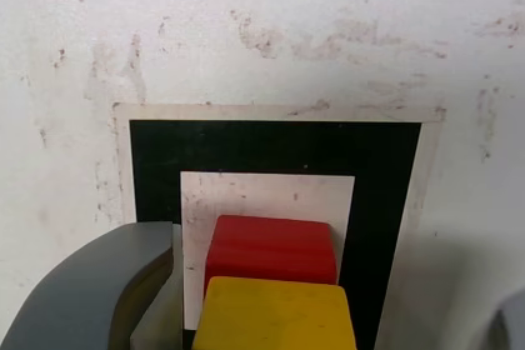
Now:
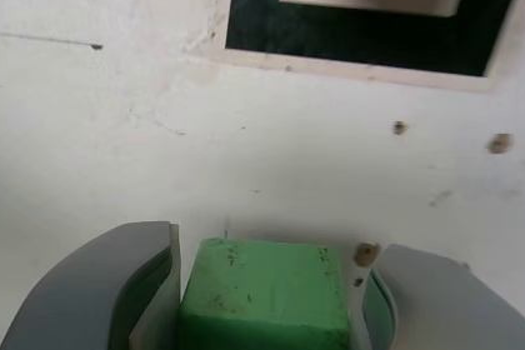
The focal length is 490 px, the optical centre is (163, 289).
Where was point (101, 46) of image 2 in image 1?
out of view
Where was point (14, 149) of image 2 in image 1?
out of view
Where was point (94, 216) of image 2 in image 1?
out of view
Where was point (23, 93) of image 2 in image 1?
out of view
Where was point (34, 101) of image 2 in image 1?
out of view
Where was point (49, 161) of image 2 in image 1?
out of view
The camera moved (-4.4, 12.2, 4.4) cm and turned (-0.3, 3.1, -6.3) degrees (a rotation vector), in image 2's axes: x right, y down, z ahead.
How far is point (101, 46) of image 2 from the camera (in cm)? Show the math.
Same point in image 1: out of view, so can't triangulate
Depth ≈ 19.1 cm
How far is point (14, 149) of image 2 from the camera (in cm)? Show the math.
Same point in image 1: out of view, so can't triangulate
Depth ≈ 21.9 cm
